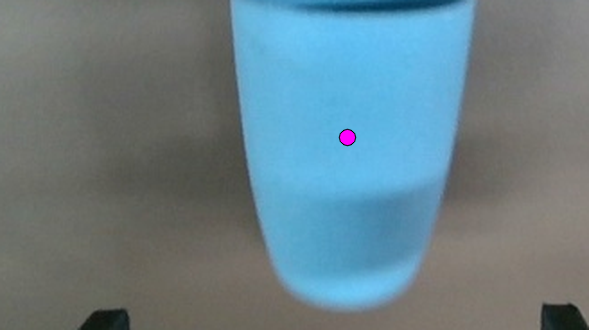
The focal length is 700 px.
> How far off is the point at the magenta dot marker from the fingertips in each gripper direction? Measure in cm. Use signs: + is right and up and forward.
[+0.0, +3.2, +5.2]
